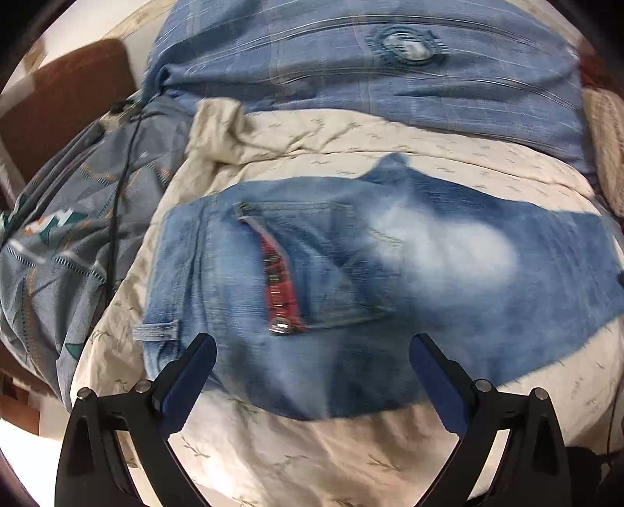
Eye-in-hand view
1. Estimate how far from the lens the surface at 507,245 is. Measure in centimetres.
18.2 cm
2. Depth reading at the surface at 387,116 in centimetres?
34.3 cm
3. Find the real distance, not the image one, between the surface at 316,101 and the surface at 316,304. Measure in centimetres.
37.6 cm
4. Depth-wise, the surface at 439,101 or the surface at 316,304: which comes first?
the surface at 316,304
